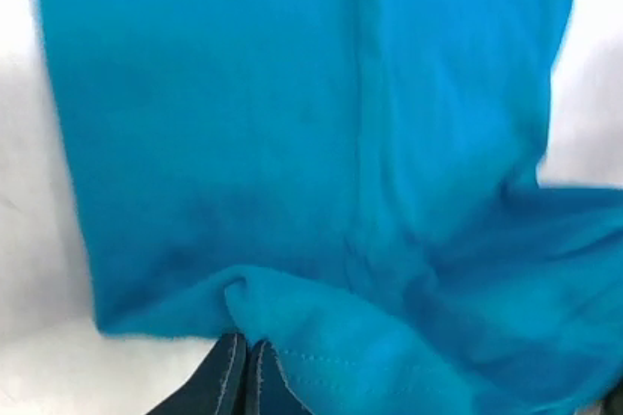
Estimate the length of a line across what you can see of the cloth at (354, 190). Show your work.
Actual size ≈ 19.3 cm
Endpoints: (76, 190), (622, 190)
Size in pixels = 622 − 76 = 546 px
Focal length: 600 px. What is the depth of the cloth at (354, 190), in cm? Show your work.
Depth = focal length × actual size ÷ size in pixels = 600 × 19.3 ÷ 546 = 21.2 cm
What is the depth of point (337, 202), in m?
0.225
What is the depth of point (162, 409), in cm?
9.7
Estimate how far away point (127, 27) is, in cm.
17.1
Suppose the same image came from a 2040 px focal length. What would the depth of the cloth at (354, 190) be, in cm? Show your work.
Depth = focal length × actual size ÷ size in pixels = 2040 × 19.3 ÷ 546 = 72.1 cm
